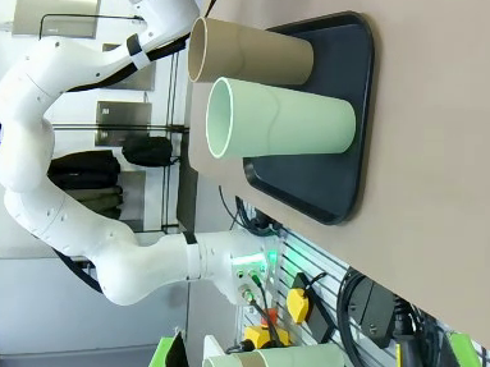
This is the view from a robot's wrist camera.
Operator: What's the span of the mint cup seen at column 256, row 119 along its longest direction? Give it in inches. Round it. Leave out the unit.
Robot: 7
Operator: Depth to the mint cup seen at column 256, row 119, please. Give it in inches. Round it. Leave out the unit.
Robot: 18
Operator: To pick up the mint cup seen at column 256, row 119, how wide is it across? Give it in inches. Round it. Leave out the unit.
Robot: 3
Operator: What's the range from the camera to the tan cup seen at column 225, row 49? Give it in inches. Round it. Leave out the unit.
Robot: 21
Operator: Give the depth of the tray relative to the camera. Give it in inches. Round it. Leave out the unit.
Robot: 24
